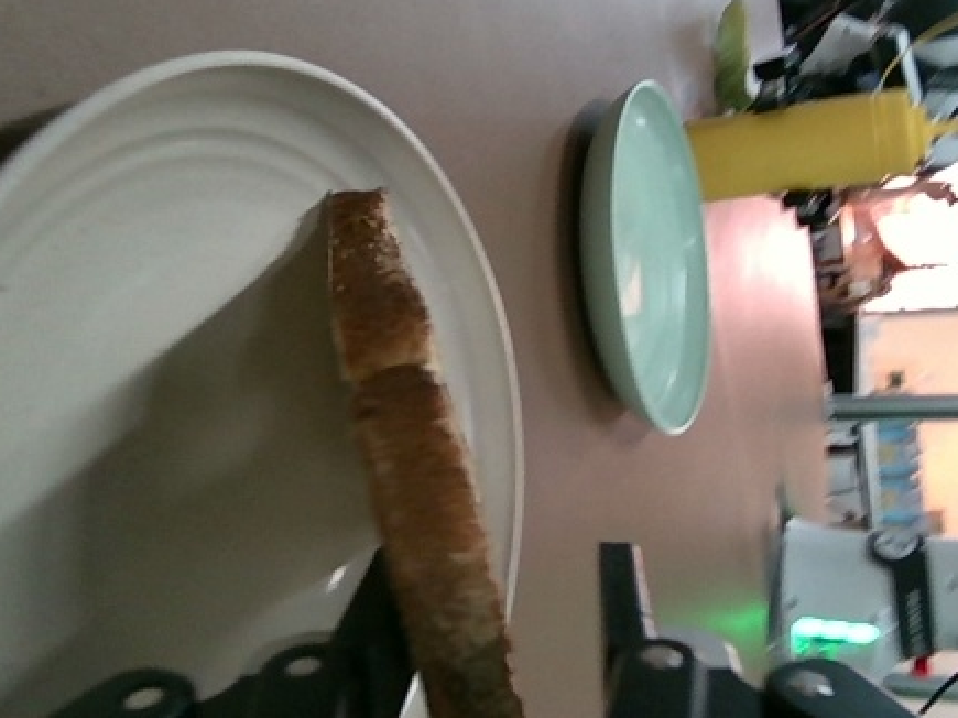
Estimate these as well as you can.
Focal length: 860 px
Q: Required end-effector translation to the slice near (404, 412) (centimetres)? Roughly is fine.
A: left 1; up 4; back 3
